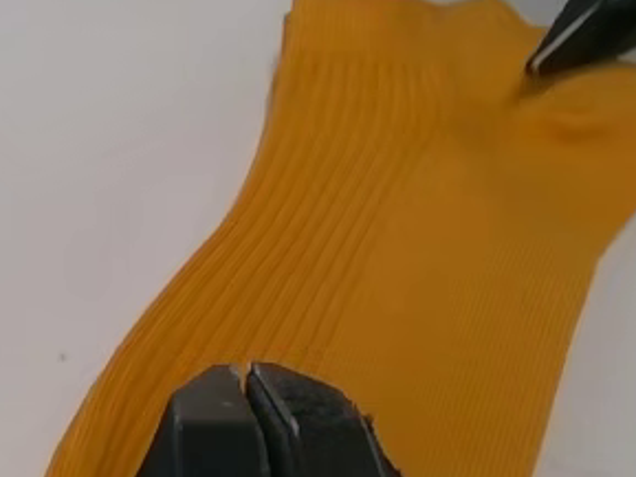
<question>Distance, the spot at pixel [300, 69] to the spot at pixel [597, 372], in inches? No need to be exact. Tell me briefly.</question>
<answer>The distance from the spot at pixel [300, 69] to the spot at pixel [597, 372] is 4in.</answer>
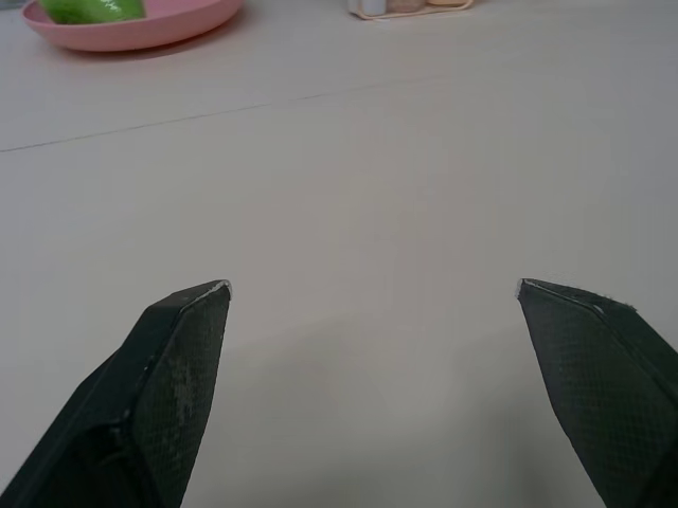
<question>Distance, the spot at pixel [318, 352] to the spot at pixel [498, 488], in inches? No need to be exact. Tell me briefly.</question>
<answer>The distance from the spot at pixel [318, 352] to the spot at pixel [498, 488] is 2in.</answer>
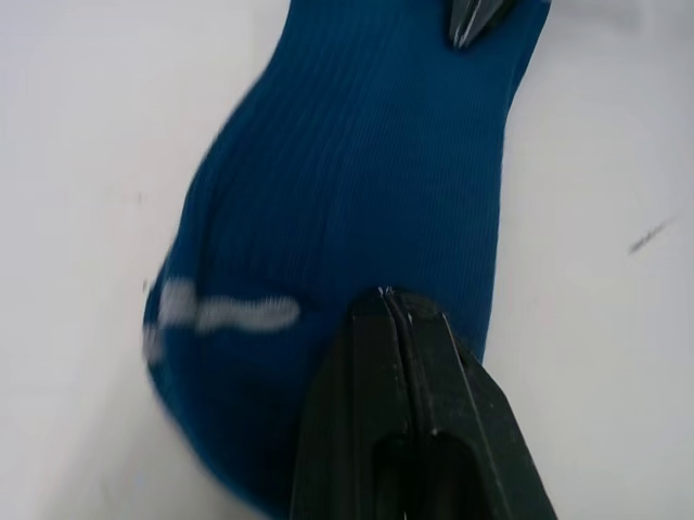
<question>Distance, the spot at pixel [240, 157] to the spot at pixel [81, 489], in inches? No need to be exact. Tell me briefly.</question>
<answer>The distance from the spot at pixel [240, 157] to the spot at pixel [81, 489] is 3in.</answer>
